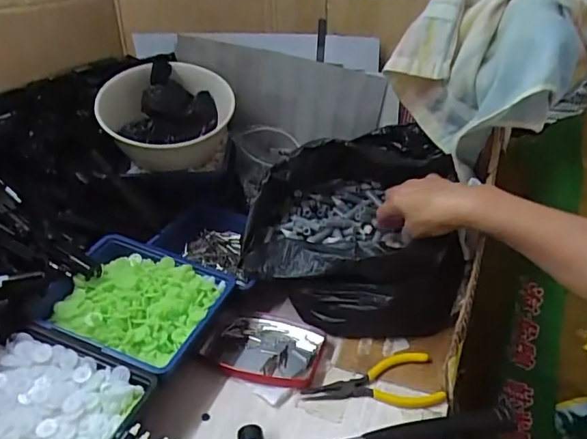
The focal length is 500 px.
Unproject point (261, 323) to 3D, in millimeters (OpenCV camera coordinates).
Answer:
(-35, 115, 541)

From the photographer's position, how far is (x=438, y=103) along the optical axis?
0.588 meters

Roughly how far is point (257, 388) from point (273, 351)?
51 mm

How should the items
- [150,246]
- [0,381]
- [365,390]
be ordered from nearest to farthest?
1. [0,381]
2. [365,390]
3. [150,246]

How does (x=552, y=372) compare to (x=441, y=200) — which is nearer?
(x=441, y=200)

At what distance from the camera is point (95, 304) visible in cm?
48.3

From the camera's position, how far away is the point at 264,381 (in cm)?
46.6

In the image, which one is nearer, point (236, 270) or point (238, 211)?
point (236, 270)

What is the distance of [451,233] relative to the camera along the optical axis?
48.9cm

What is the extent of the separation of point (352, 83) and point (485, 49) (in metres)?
0.172

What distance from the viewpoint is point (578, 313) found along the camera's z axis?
0.570m

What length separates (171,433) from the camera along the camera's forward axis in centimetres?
42.2

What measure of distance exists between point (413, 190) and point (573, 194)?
0.222 meters

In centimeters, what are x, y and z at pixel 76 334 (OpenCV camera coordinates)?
(-19.8, 10.5, 44.5)

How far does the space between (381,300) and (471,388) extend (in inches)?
11.03

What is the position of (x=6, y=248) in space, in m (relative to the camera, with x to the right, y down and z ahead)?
(-0.294, 0.030, 0.498)

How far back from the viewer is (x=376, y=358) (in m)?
0.499

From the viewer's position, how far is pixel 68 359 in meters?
0.423

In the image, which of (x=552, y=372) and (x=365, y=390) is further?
(x=552, y=372)

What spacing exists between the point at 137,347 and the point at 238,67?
372mm

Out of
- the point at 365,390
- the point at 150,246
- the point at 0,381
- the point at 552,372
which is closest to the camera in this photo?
the point at 0,381

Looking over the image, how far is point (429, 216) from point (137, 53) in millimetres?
511

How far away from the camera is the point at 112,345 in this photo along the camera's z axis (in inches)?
17.75
